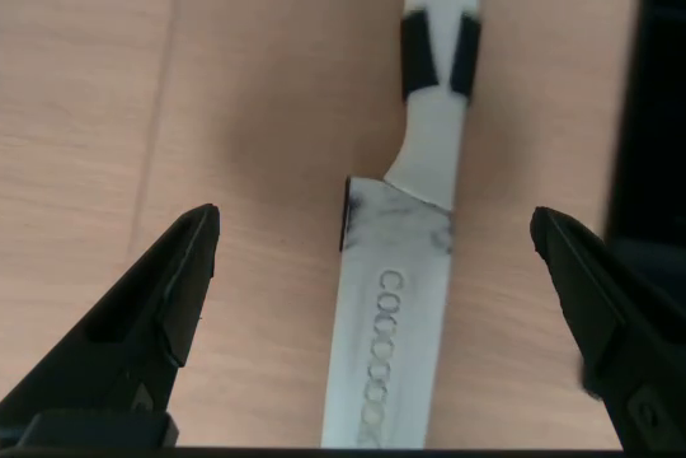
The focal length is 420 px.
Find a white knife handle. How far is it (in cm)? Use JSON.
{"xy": [441, 20], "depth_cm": 17.9}
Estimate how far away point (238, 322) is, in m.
0.195
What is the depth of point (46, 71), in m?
0.199
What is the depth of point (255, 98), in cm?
19.9
